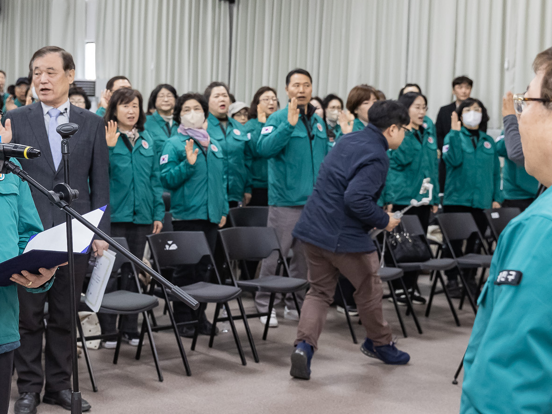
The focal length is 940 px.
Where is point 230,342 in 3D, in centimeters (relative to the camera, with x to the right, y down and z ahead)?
(-30, 88, 618)

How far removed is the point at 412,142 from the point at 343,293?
1691 mm

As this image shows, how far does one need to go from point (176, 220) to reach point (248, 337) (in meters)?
1.09

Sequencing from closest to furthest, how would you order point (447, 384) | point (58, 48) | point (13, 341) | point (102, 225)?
1. point (13, 341)
2. point (102, 225)
3. point (58, 48)
4. point (447, 384)

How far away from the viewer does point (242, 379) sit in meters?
5.28

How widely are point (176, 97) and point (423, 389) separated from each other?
373cm

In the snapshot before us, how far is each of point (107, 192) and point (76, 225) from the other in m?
1.12

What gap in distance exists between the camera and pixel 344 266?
17.5 feet

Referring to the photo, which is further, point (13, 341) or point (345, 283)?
point (345, 283)

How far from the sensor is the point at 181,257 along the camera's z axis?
224 inches

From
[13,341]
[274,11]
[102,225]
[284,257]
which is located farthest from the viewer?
[274,11]

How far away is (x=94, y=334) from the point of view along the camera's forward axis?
18.7 feet

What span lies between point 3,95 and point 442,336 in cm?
618

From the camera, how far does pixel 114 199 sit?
5.95 meters

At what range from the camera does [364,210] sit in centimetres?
511

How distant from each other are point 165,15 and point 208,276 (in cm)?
686

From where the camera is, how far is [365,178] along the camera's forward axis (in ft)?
16.8

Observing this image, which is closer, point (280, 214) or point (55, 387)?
point (55, 387)

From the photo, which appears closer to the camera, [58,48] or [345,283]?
[58,48]

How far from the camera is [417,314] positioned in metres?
7.27

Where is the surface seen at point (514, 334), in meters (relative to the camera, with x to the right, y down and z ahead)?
(0.35, 0.19, 1.42)

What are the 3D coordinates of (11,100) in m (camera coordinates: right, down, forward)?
(-2.86, -1.16, 10.02)

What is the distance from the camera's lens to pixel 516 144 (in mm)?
3807
